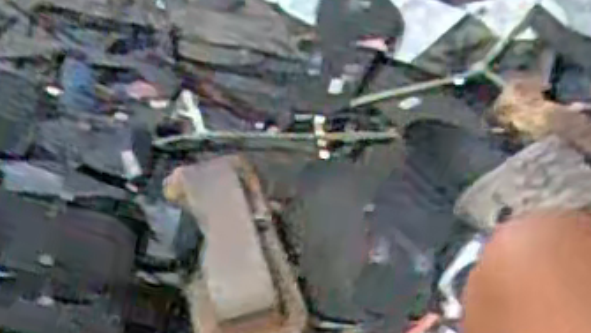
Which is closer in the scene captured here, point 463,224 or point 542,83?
point 463,224

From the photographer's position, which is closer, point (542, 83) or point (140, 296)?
point (140, 296)

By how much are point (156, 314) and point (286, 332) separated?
0.346ft

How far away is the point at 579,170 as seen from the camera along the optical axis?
93.5 centimetres

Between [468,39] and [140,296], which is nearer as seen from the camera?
[140,296]

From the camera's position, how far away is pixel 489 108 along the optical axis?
110.0 centimetres

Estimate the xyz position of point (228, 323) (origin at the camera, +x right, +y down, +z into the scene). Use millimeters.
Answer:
(-54, 126, 801)

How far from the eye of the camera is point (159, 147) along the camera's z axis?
3.348 feet

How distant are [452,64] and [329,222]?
331 millimetres

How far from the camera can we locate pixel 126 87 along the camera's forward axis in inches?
43.72

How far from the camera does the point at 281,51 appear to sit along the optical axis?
1.131 metres

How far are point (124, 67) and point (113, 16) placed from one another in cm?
10.1

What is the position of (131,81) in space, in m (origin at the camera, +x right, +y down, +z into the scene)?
(-0.182, -0.094, 1.114)

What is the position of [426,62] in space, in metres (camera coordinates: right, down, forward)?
(0.149, -0.119, 1.180)

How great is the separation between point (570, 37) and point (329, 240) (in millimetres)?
465

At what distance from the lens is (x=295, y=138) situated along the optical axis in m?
1.052

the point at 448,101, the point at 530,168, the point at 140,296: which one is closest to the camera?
the point at 140,296

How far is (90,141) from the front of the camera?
3.220 ft

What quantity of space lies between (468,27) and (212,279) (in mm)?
538

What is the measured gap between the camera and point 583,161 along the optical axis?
0.944m

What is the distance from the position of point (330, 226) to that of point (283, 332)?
155mm

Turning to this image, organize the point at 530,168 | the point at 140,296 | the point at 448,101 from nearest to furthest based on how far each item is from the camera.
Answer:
1. the point at 140,296
2. the point at 530,168
3. the point at 448,101

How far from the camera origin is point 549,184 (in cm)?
91.5
